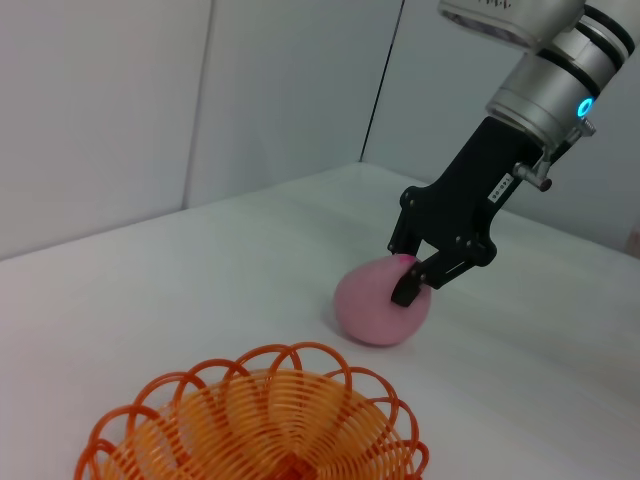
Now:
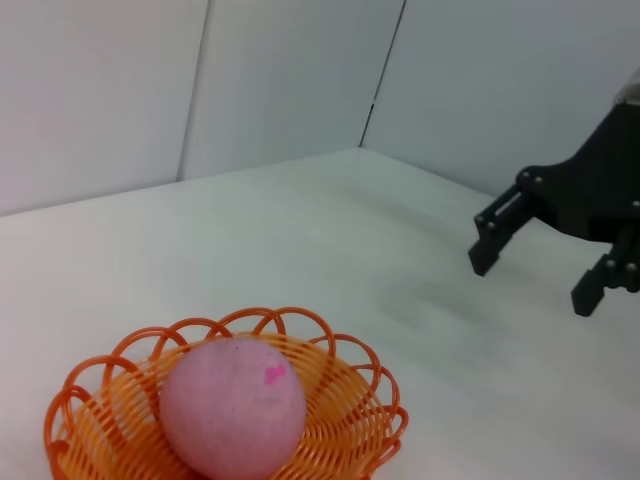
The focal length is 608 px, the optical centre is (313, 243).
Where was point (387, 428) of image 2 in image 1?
[408, 464]
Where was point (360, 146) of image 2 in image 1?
[360, 161]
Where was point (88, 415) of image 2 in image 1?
[114, 467]
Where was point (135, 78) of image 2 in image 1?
[138, 112]
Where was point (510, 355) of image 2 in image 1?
[522, 374]
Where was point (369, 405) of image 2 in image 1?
[388, 439]
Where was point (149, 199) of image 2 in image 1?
[156, 229]
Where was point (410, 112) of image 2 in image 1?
[408, 126]
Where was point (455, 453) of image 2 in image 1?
out of view
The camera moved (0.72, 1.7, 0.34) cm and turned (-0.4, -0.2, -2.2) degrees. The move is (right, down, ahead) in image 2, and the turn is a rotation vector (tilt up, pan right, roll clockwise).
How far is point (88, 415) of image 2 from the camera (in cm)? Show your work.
In image 1: (114, 467)
Lens distortion: small
Corrected for the turn = (114, 467) rotated by (0.4, 0.2, 2.2) degrees = (109, 454)
Parallax in y = 454 - 415 = 39 px
Pixels from centre = 454 - 243 = 211 px
Depth = (focal length * move down - pixels from centre * move ahead) / parallax = (608 * 1.7 - 211 * 0.34) / 39 = (1033.6 - 71.74) / 39 = 961.86 / 39 = 24.7 cm
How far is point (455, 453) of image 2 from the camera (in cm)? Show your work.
In image 1: out of view, so can't triangulate
Depth by eye ≈ 33.5 cm
